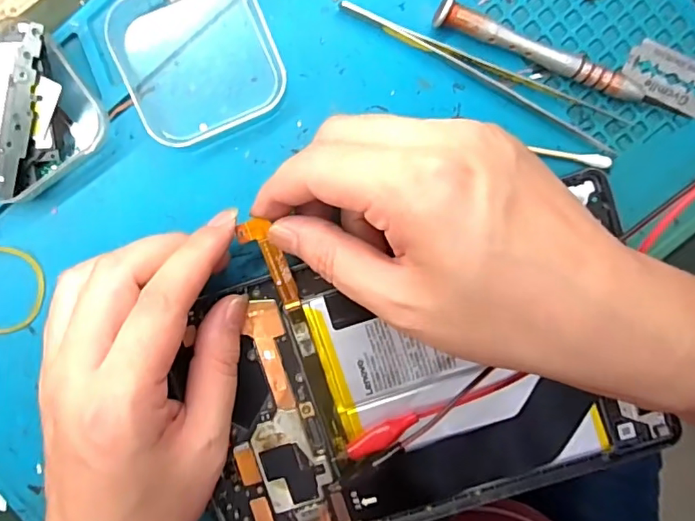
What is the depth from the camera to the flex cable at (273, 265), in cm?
22.4
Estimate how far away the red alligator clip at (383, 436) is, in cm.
23.1
